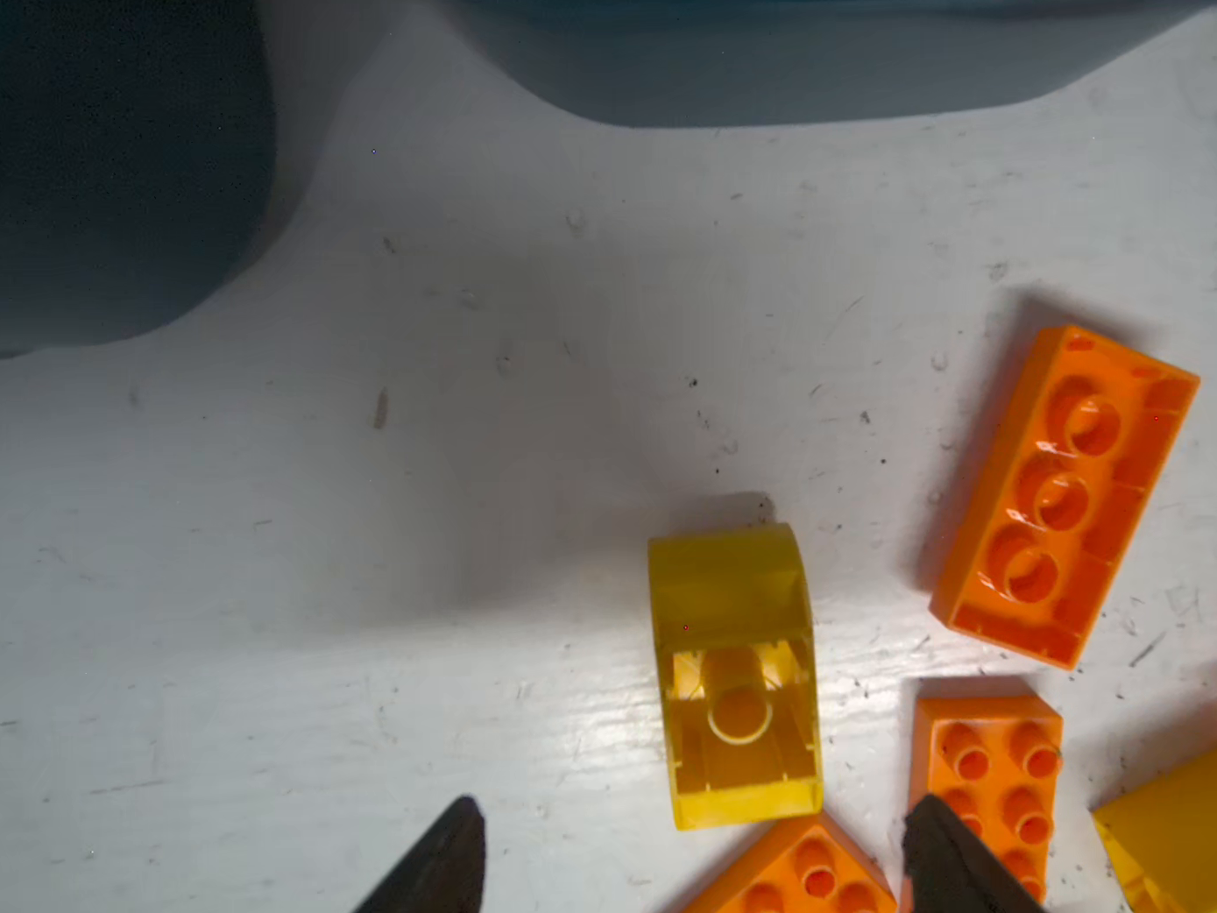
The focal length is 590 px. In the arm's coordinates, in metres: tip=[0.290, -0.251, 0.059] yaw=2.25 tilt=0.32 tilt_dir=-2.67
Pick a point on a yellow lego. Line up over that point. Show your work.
Yellow lego: pixel (727, 583)
Where the gripper would land: (678, 736)
Error right in the picture ≈ 0.010 m
Error up in the picture ≈ 0.029 m
Picture right, in the arm's axes = (cos(yaw), sin(yaw)) = (cos(2.25), sin(2.25)) = (-0.628, 0.778)
Picture up, in the arm's axes = (-sin(yaw), cos(yaw)) = (-0.778, -0.628)
Move = error right × picture right + error up × picture up = 0.010 × (-0.628, 0.778) + 0.029 × (-0.778, -0.628) = (-0.029, -0.010) m
New position = tip + move = (0.290, -0.251) + (-0.029, -0.010) = (0.261, -0.261) m
Length of the move = √((-0.029)² + (-0.010)²) = 0.031 m
Lined up before the move (within 0.02 m)? 0.031 ≥ 0.02, so no
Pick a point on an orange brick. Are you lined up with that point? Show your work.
Orange brick: pixel (1095, 415)
Where the gripper would land: (678, 736)
Error right in the picture ≈ 0.090 m
Error up in the picture ≈ 0.059 m
Picture right, in the arm's axes = (cos(yaw), sin(yaw)) = (cos(2.25), sin(2.25)) = (-0.628, 0.778)
Picture up, in the arm's axes = (-sin(yaw), cos(yaw)) = (-0.778, -0.628)
Move = error right × picture right + error up × picture up = 0.090 × (-0.628, 0.778) + 0.059 × (-0.778, -0.628) = (-0.102, 0.033) m
New position = tip + move = (0.290, -0.251) + (-0.102, 0.033) = (0.188, -0.218) m
Length of the move = √((-0.102)² + 0.033²) = 0.107 m
Lined up (within 0.02 m)? 0.107 ≥ 0.02, so no
